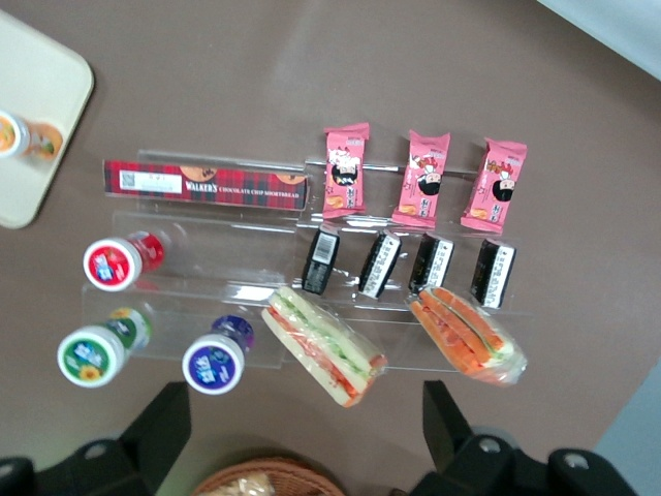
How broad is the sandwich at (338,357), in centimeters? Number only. 5.8
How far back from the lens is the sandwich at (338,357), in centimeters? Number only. 36.7
